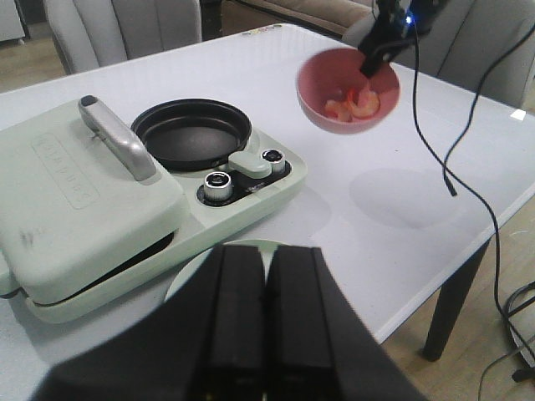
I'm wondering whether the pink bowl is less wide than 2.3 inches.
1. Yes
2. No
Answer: 2.
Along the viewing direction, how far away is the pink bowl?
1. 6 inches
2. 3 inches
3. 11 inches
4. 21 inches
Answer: 4.
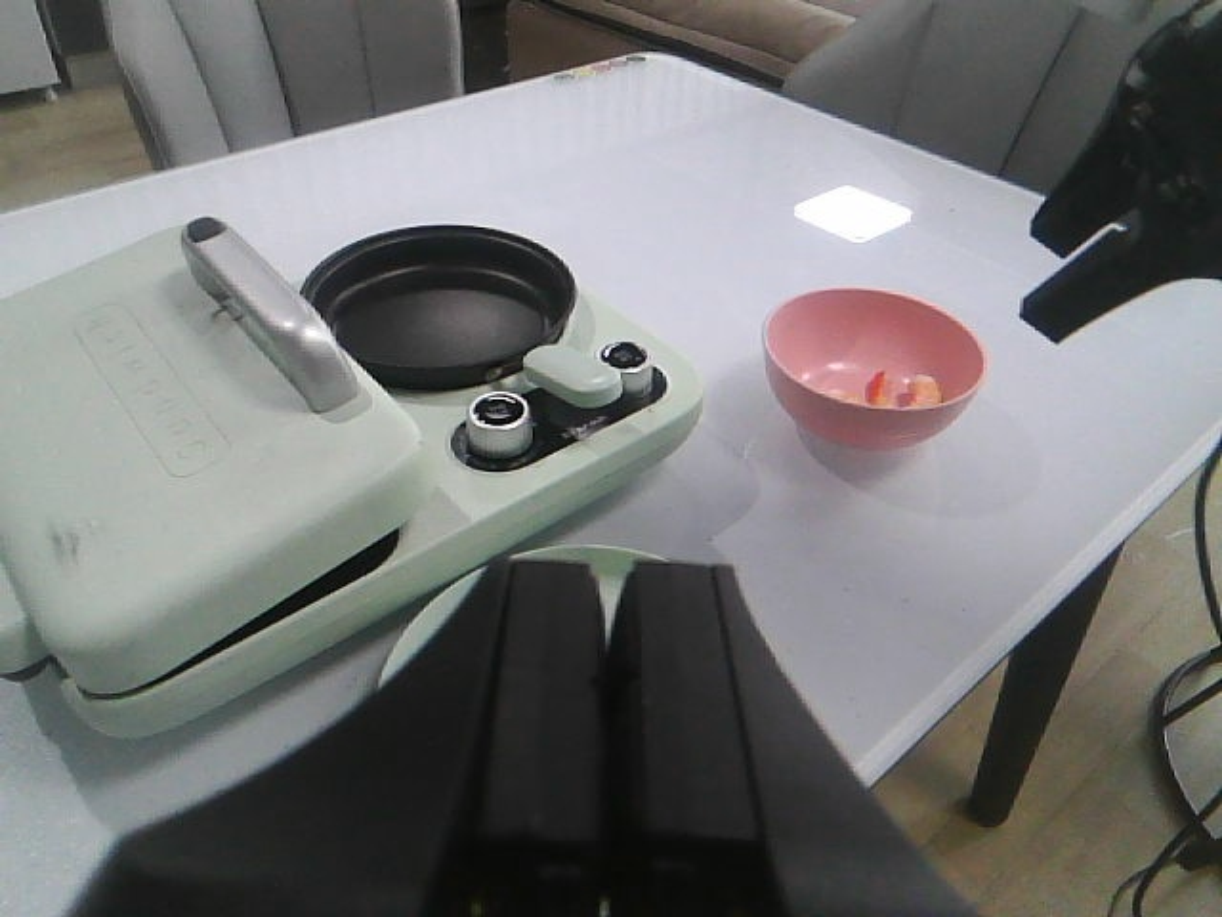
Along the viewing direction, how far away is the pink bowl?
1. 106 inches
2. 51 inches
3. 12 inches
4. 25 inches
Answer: 4.
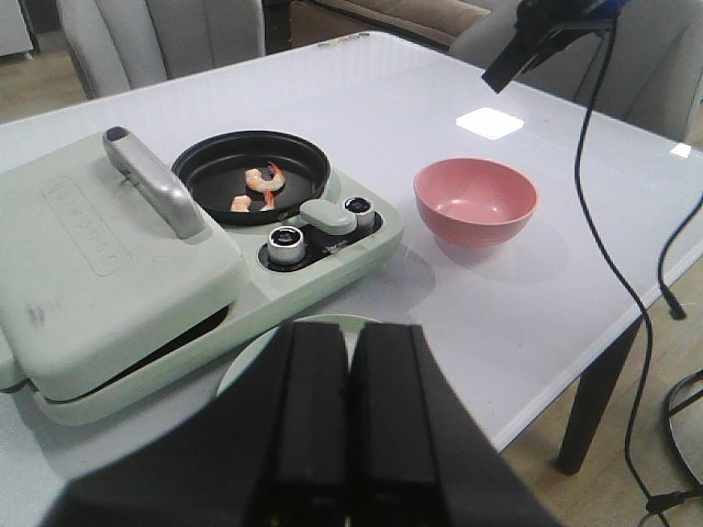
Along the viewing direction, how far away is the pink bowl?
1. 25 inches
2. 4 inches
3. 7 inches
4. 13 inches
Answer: 1.
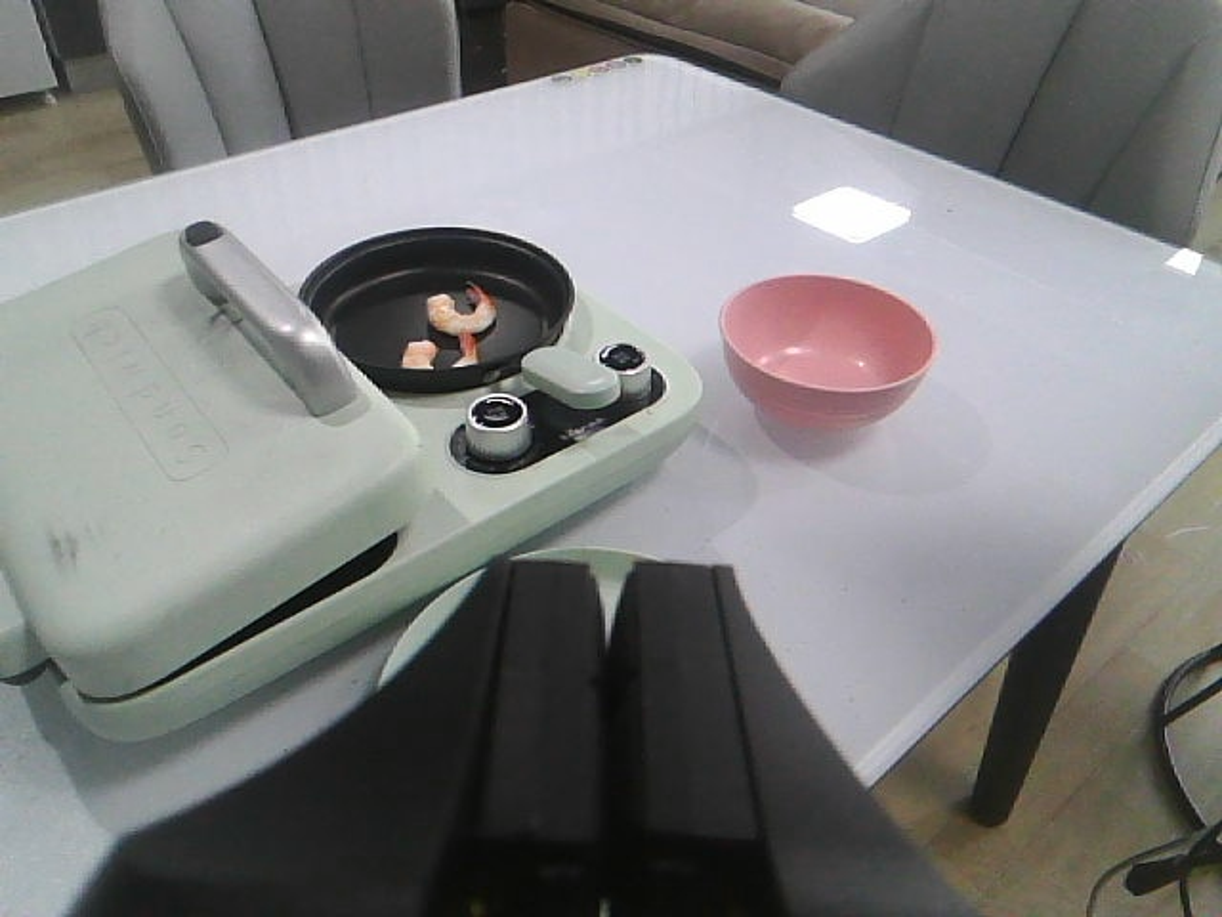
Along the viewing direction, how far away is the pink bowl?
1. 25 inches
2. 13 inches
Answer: 1.
